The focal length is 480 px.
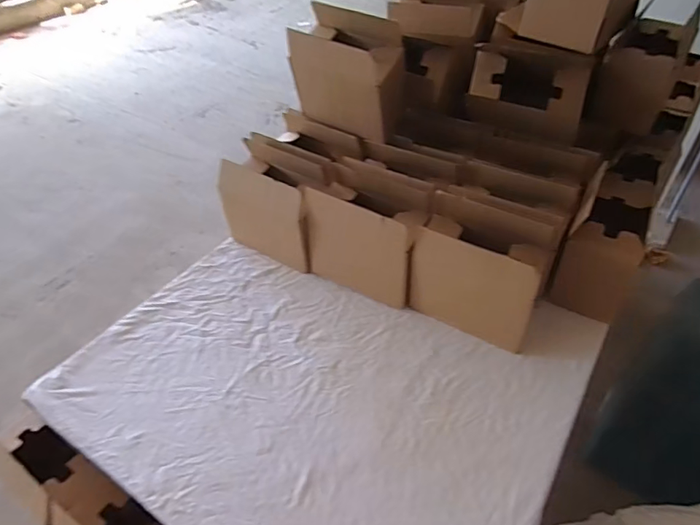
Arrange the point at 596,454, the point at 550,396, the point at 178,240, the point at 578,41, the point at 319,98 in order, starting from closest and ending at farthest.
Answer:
the point at 550,396 < the point at 578,41 < the point at 319,98 < the point at 596,454 < the point at 178,240

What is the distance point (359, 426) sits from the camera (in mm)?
816

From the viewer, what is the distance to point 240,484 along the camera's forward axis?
75.0 cm

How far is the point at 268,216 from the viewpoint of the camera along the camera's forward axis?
1.027 m

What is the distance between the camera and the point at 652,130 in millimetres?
1171

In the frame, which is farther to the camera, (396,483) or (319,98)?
(319,98)

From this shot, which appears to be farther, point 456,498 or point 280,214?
point 280,214

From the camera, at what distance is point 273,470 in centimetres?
76.5

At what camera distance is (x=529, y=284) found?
79.1 cm

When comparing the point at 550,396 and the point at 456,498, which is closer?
the point at 456,498

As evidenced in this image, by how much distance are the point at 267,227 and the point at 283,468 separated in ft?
1.594

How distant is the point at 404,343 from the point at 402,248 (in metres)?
0.190

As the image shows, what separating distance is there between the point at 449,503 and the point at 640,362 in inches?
37.00

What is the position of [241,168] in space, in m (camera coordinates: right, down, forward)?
(-0.231, -0.200, 1.033)

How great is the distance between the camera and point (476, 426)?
0.812 metres

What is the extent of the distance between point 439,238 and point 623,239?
1.151ft

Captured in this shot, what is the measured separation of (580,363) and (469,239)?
30.9cm

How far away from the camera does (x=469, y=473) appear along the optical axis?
749 millimetres

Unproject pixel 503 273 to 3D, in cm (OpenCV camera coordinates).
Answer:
(25.8, 1.8, 81.1)

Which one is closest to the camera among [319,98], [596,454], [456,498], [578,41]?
[456,498]

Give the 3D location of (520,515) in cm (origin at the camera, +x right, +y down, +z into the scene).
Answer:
(24.5, 36.5, 70.0)

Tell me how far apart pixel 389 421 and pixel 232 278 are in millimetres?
483

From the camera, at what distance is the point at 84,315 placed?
6.584ft
